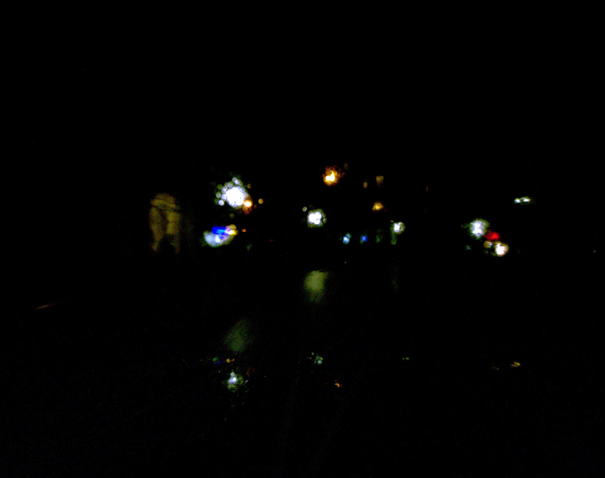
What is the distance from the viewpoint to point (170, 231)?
39.3 feet

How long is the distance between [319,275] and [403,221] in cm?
2636

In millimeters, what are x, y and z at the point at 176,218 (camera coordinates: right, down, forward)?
(-6072, -1079, 10115)

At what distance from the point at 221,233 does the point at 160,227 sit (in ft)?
37.3

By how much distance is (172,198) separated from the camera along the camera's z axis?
372 inches

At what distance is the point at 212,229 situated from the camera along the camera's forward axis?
23682 mm

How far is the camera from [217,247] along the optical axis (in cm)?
2530

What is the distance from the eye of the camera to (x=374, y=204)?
30.4 m

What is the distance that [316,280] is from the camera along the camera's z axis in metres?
8.95

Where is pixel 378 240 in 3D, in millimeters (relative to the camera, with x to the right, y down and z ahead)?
(12821, -64, 36713)

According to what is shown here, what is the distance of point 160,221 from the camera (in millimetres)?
14267

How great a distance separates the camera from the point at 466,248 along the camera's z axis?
1432 inches

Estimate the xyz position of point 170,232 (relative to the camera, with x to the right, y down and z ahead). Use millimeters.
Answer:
(-7502, -519, 11974)

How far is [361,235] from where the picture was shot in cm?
2919
